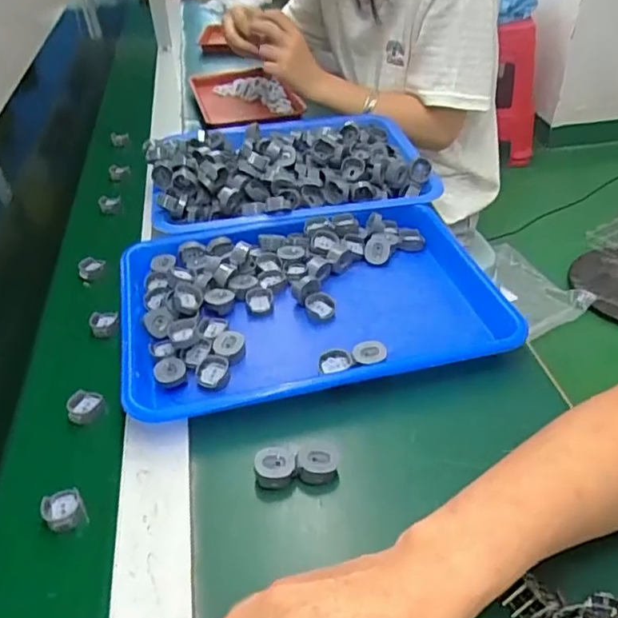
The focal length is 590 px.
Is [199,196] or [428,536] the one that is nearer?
[428,536]

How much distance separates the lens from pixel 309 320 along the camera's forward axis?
54.1 cm

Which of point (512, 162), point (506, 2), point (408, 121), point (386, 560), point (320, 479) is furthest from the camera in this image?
point (512, 162)

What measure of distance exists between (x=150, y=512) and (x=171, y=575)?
0.158ft

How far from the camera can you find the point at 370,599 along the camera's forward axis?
10.93 inches

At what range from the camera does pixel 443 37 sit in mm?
794

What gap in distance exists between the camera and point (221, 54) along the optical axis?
115.2cm

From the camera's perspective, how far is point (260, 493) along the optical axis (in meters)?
0.414

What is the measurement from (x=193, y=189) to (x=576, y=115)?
203.9 cm

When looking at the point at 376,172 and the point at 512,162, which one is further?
the point at 512,162

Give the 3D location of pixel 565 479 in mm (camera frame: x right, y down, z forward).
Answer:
(139, 92, 322)

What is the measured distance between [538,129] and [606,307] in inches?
35.90

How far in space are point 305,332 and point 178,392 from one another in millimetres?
122

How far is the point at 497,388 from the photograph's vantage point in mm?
472

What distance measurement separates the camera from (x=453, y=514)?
0.319 meters

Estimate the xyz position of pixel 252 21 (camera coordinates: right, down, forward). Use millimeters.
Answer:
(-79, -399, 823)

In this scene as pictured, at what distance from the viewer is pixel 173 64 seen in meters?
1.227

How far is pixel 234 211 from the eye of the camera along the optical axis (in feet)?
2.149

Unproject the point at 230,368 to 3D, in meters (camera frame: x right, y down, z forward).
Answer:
(-0.065, 0.050, 0.491)

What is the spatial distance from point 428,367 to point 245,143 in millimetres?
382

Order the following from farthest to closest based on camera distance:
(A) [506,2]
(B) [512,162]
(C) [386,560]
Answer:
(B) [512,162], (A) [506,2], (C) [386,560]

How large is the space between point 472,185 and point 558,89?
1456 mm
